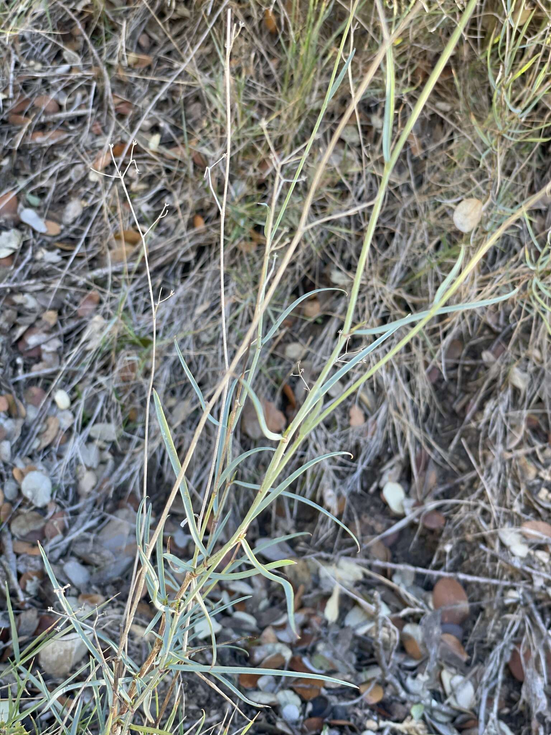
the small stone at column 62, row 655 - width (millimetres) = 23
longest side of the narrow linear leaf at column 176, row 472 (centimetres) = 8
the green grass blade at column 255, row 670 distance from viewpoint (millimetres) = 415
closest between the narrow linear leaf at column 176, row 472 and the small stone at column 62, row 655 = narrow linear leaf
